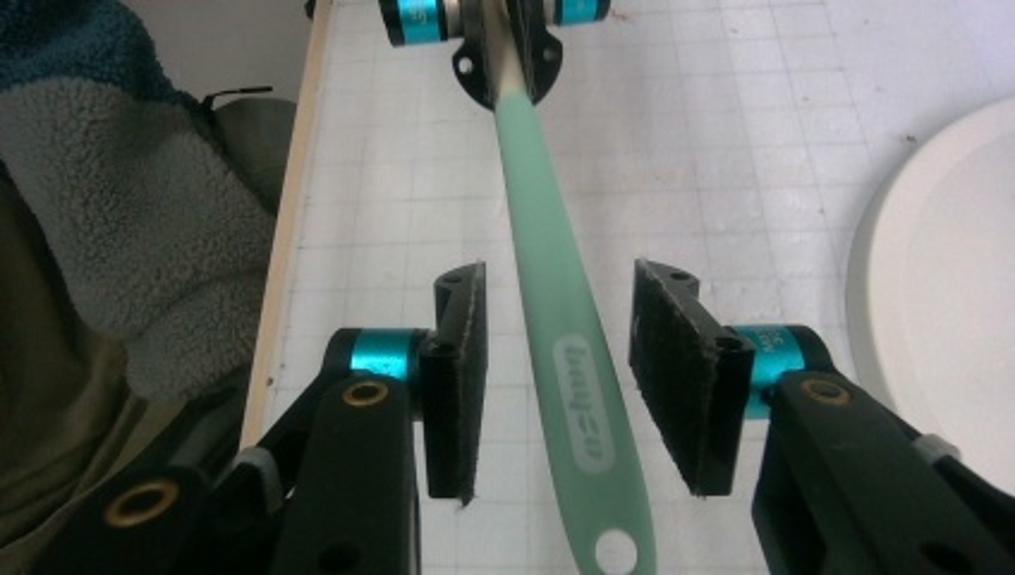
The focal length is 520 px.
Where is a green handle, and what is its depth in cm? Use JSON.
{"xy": [587, 425], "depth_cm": 8.9}
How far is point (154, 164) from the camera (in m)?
0.26
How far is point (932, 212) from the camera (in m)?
0.19
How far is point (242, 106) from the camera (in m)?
0.36
